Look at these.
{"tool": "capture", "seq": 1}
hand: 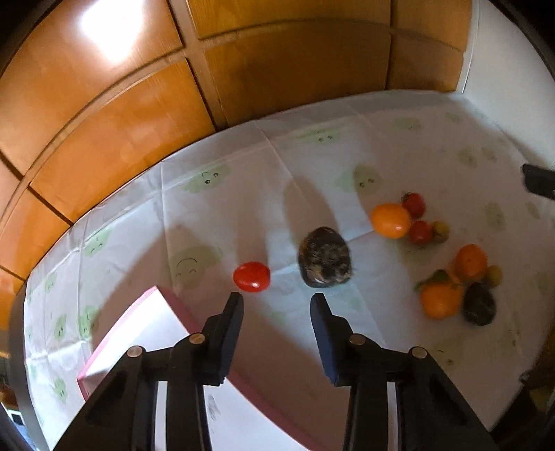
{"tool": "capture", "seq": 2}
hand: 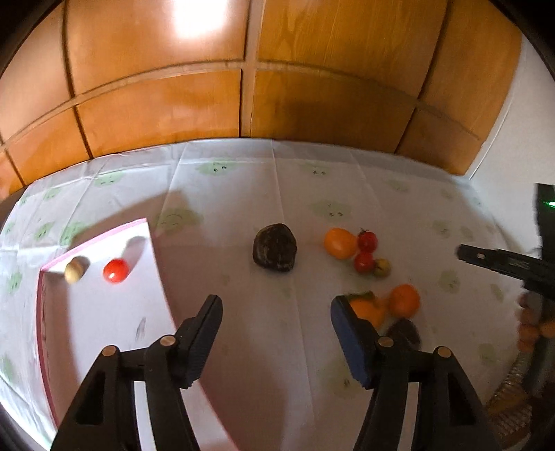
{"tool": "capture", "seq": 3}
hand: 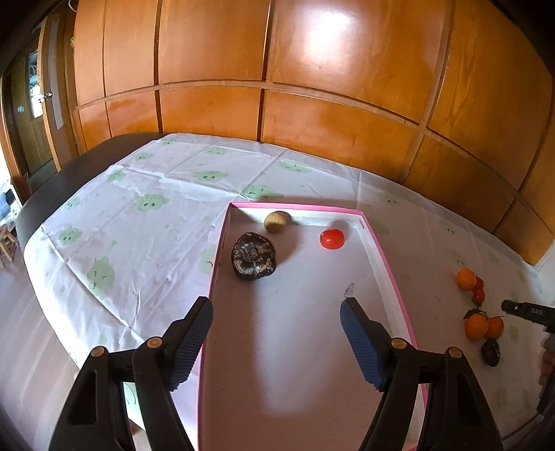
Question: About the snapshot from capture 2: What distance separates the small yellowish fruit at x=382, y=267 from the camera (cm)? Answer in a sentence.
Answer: From where the picture was taken, the small yellowish fruit at x=382, y=267 is about 23.3 cm away.

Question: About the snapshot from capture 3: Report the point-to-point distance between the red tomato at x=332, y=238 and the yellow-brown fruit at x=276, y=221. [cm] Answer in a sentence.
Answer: Measured in 3D, the distance from the red tomato at x=332, y=238 to the yellow-brown fruit at x=276, y=221 is 7.3 cm.

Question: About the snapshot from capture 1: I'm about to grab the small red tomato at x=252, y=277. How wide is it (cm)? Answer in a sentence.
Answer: The span of the small red tomato at x=252, y=277 from edge to edge is 3.1 cm.

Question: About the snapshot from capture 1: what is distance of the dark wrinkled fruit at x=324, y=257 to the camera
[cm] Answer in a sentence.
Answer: The camera sees the dark wrinkled fruit at x=324, y=257 at a depth of 16.2 cm.

